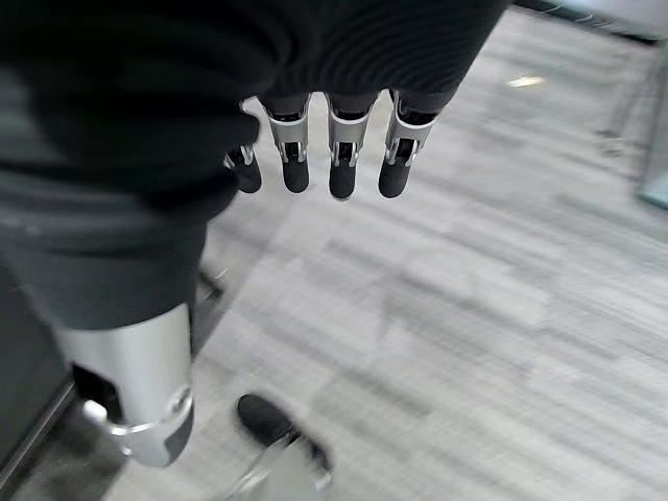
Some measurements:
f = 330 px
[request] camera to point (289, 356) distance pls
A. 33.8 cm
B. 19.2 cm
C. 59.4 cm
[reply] C
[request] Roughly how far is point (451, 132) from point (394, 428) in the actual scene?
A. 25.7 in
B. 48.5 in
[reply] A
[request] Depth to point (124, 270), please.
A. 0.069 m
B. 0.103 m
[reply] A
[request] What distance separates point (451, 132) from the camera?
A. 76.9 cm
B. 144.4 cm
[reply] A
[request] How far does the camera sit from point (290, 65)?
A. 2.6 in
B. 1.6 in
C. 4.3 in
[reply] A
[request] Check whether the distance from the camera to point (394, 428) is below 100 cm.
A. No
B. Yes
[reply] B
